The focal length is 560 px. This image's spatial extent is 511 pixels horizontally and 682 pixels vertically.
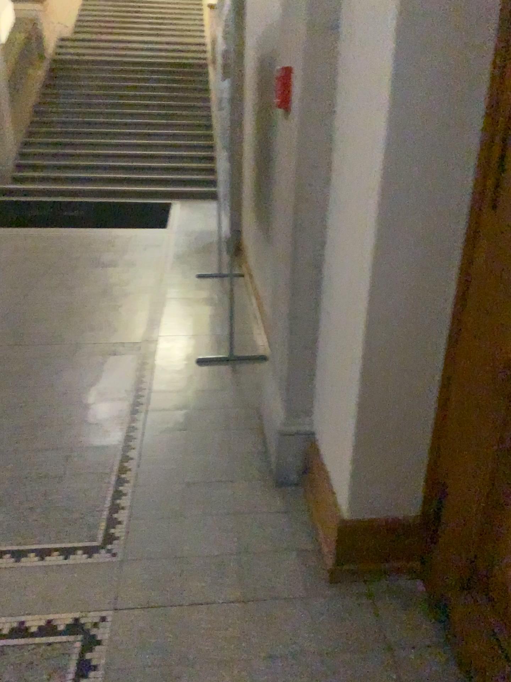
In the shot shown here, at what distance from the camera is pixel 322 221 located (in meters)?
1.95

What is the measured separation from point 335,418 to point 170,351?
5.94 ft

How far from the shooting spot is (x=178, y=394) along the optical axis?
299 cm

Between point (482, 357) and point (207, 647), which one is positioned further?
point (207, 647)

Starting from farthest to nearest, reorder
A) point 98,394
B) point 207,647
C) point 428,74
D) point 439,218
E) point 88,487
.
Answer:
point 98,394 → point 88,487 → point 207,647 → point 439,218 → point 428,74

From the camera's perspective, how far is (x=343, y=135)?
1.70 m

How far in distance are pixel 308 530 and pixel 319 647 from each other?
18.4 inches

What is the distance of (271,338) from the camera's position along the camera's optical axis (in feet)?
7.31

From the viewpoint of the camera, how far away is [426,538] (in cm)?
180

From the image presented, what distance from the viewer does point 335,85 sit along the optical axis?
173 cm

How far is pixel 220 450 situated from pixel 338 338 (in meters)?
0.94

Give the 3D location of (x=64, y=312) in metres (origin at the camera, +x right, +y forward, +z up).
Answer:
(-1.40, 4.12, 0.16)

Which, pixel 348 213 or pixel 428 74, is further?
pixel 348 213

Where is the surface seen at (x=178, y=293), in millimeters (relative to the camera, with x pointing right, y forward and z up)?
(-616, 4555, 328)

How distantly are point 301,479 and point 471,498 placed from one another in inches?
35.6

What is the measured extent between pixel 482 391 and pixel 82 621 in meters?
1.32

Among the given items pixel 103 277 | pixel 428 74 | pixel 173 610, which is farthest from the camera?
pixel 103 277

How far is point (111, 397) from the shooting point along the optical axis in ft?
9.69

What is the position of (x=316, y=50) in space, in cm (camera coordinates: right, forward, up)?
(19, 173, 87)

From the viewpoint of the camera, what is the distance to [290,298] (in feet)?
6.80

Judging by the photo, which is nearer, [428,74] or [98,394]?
[428,74]

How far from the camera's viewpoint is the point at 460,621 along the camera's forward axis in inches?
60.0

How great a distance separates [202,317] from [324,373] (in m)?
2.13
